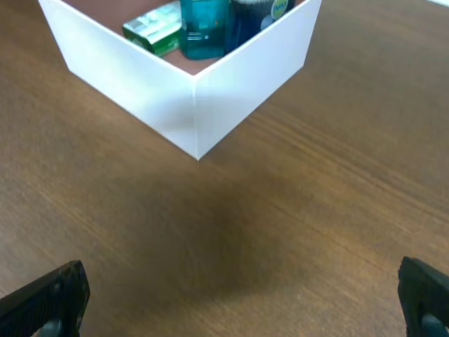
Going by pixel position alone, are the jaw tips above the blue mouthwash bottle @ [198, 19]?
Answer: no
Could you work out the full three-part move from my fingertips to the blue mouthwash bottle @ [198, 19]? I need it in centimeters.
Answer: 4.1 to the left, 7.6 up and 28.8 forward
